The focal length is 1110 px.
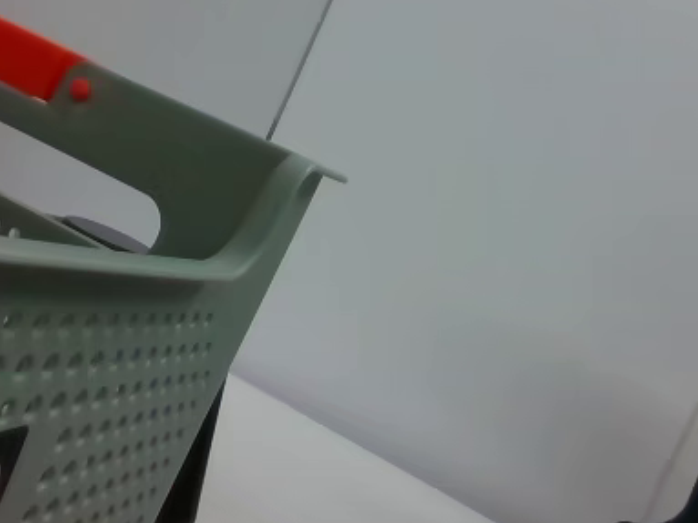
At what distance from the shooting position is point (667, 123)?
0.81m

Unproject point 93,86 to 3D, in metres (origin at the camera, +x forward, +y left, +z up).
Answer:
(0.415, 0.096, 0.066)

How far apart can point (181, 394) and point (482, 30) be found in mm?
591

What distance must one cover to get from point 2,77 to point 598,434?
1.741ft

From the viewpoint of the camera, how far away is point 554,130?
32.66 inches

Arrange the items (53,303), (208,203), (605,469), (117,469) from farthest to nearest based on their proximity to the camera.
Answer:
(605,469)
(208,203)
(117,469)
(53,303)

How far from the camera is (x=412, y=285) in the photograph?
854 millimetres

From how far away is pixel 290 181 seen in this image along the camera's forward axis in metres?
0.31

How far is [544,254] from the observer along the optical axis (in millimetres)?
827

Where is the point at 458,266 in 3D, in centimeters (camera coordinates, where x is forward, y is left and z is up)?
(84.5, -8.3, -0.4)

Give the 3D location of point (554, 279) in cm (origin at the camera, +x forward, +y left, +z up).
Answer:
(82.3, -15.1, -1.3)

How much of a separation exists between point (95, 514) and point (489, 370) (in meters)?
0.56

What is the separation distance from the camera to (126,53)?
89.5 cm

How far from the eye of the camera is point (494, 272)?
0.84 meters

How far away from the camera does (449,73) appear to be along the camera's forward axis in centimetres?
85.5

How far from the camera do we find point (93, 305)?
242 millimetres

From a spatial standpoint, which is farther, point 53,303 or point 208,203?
point 208,203

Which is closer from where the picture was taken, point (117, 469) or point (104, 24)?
point (117, 469)

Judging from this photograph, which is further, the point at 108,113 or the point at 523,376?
the point at 523,376

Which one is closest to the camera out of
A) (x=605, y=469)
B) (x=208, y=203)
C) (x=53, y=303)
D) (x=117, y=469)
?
(x=53, y=303)

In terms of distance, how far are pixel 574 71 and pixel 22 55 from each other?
19.75 inches

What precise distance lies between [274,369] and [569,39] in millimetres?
339

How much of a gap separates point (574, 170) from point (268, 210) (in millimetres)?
555
